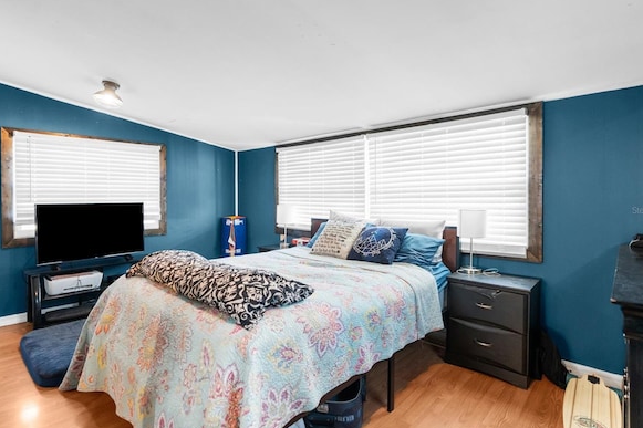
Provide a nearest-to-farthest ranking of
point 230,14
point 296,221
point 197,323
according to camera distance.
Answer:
point 197,323, point 230,14, point 296,221

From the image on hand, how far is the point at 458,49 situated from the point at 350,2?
2.57 feet

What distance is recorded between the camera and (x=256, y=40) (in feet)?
7.15

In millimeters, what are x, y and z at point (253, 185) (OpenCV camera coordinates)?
(-1094, -468, 5337)

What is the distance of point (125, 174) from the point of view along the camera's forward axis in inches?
170

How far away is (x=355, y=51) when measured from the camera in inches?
86.3

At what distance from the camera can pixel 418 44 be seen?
203cm

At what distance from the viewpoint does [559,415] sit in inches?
82.6

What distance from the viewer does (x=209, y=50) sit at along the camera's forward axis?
93.1 inches

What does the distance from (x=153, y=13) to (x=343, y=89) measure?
1483 millimetres

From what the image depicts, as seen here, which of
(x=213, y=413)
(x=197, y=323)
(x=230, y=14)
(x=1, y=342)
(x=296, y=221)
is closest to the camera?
(x=213, y=413)

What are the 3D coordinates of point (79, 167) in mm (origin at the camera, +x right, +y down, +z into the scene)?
(-2920, -562, 3945)

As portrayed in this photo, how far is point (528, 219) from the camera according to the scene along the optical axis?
279 centimetres

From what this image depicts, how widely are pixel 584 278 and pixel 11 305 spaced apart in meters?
5.42

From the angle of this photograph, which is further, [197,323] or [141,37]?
[141,37]

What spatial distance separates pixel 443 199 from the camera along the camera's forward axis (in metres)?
3.28

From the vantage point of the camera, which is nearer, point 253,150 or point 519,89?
point 519,89

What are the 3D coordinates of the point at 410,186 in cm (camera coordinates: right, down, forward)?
(94, -30, 353)

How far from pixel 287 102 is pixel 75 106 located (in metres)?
2.66

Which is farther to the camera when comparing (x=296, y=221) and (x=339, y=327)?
(x=296, y=221)

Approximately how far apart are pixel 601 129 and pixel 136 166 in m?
4.94

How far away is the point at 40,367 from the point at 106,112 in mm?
2988

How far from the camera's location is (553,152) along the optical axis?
2.67 metres
